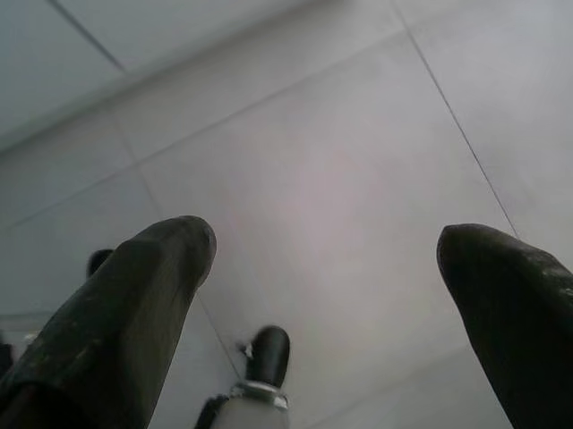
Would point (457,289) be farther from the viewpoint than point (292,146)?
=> no
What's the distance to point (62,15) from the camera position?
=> 44.5 centimeters, roughly.
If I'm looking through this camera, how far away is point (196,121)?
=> Close to 66.1 centimeters.
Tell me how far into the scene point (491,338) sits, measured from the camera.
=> That's 7.8 centimeters.
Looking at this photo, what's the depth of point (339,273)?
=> 65.8 centimeters from the camera.
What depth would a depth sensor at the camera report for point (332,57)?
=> Estimated at 67.8 centimeters.
